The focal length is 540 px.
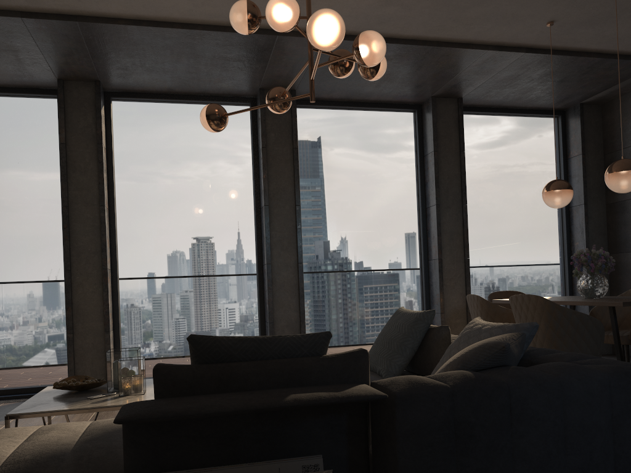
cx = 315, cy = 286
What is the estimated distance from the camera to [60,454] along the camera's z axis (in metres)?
1.96

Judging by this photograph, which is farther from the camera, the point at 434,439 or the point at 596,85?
the point at 596,85

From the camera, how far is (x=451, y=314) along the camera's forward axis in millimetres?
6070

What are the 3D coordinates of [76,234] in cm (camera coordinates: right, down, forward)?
(-227, -49, 517)

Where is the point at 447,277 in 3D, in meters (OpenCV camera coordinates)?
(1.47, -0.10, 6.06)

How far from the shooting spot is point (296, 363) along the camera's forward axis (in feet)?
6.39

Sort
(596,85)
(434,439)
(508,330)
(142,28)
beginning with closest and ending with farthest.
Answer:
1. (434,439)
2. (508,330)
3. (142,28)
4. (596,85)

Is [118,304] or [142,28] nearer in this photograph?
[142,28]

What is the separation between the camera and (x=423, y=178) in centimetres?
626

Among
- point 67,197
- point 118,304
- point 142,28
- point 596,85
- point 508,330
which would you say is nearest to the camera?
point 508,330

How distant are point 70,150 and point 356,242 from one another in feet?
9.99

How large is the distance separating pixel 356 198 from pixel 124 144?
2.52m

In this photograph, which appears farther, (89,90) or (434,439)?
(89,90)

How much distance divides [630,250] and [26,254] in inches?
256

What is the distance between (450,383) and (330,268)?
4.19m

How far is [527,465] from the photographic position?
1875mm

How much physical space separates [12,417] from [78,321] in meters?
2.34

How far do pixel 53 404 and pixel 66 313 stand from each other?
216 centimetres

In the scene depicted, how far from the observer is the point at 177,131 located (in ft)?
18.6

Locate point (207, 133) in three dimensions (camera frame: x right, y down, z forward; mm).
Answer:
(-1140, -1608, 5737)

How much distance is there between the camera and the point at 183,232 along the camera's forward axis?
5665 millimetres

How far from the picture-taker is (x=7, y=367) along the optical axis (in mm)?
5258

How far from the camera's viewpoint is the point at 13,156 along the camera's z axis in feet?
17.4
